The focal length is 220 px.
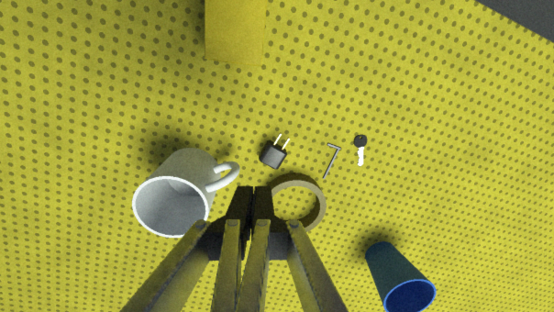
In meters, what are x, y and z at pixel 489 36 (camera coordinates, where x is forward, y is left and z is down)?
(0.278, -0.268, -0.150)

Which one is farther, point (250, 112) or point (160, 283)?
point (250, 112)

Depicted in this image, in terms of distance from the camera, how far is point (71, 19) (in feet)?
0.78

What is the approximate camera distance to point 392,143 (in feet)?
1.05

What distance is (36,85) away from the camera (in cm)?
25.9

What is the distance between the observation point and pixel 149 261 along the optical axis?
0.36 metres

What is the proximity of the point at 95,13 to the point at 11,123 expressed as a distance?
17.3cm

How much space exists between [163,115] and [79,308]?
39.1 centimetres

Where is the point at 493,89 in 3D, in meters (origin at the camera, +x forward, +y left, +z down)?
(0.303, -0.298, -0.091)

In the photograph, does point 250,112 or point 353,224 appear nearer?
point 250,112

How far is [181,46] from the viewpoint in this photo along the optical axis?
256mm

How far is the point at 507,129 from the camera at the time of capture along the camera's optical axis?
1.075 ft

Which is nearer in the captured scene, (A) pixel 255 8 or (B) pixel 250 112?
(A) pixel 255 8

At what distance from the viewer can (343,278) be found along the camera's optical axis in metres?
0.41

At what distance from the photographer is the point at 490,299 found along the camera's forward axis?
1.556 ft

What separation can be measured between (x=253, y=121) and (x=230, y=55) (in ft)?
0.35

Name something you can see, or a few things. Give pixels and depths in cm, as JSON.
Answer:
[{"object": "cup", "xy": [395, 274], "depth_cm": 31.9}, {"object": "mug", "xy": [178, 198], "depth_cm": 30.6}, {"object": "hex key", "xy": [333, 158], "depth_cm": 31.8}, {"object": "plug", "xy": [273, 153], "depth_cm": 28.7}, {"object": "block", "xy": [235, 27], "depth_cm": 18.7}]

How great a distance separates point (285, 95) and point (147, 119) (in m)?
0.18
